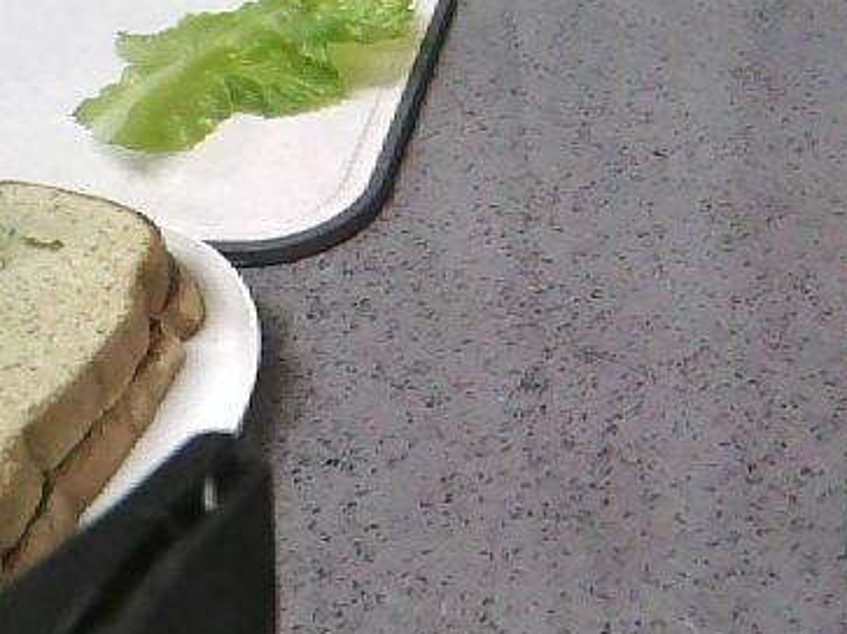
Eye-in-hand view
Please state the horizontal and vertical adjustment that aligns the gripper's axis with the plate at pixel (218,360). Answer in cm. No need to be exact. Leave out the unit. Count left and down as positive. +10, +11
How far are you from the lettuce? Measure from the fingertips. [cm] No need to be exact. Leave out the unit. 40
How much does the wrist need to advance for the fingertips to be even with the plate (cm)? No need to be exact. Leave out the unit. 22
